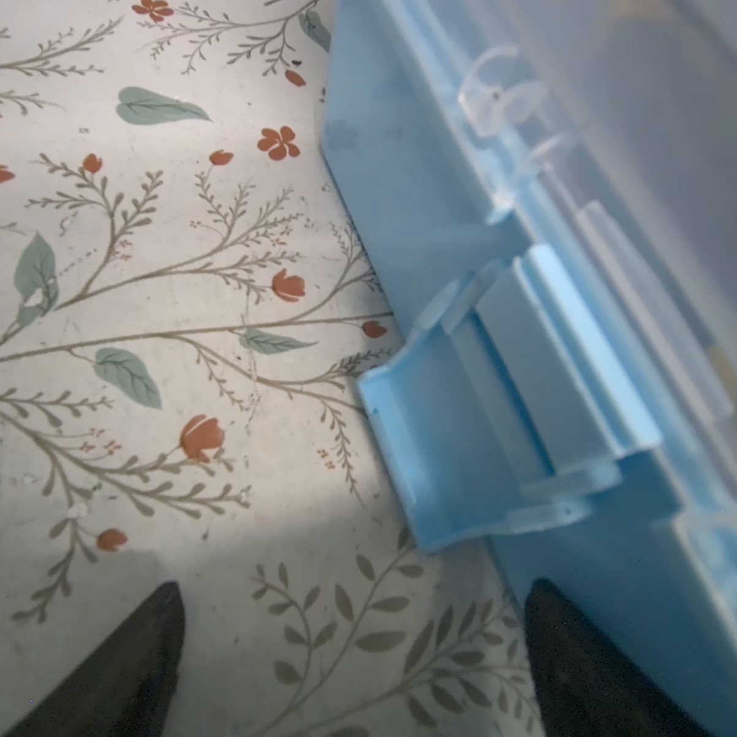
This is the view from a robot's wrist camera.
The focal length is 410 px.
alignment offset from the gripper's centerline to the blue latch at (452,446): 1.0 inches to the right, 1.1 inches up
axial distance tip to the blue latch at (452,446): 0.8 inches
